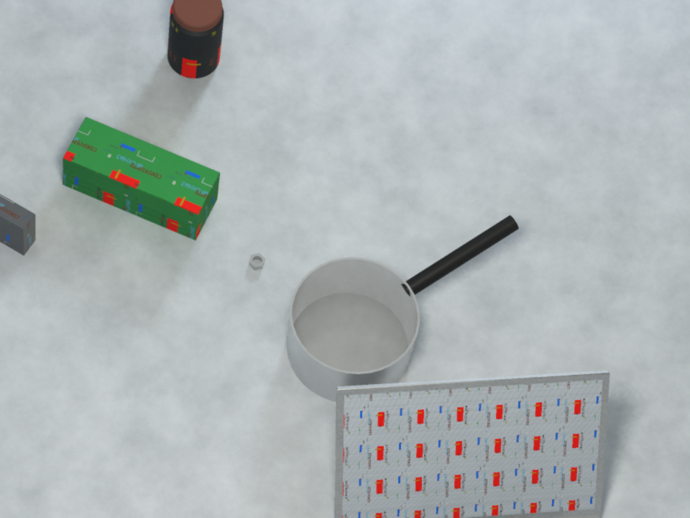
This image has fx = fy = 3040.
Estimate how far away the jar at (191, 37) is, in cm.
415.1
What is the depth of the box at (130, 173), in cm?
405.3
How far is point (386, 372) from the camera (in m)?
3.93
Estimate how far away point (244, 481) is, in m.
3.93
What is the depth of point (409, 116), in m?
4.21
